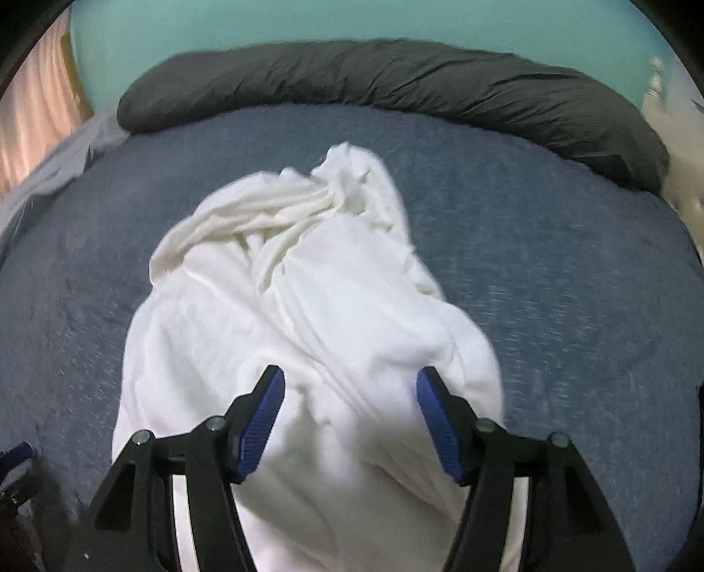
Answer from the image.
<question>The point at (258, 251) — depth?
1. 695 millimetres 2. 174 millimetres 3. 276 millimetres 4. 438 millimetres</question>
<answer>2.</answer>
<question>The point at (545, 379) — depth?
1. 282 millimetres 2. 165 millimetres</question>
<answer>2.</answer>
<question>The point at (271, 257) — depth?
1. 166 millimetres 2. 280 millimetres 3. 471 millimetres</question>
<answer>1.</answer>
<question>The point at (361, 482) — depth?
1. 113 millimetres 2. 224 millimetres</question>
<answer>1.</answer>
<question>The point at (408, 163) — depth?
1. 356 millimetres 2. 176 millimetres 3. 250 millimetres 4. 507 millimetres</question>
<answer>1.</answer>
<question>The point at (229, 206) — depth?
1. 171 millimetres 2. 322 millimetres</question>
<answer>1.</answer>
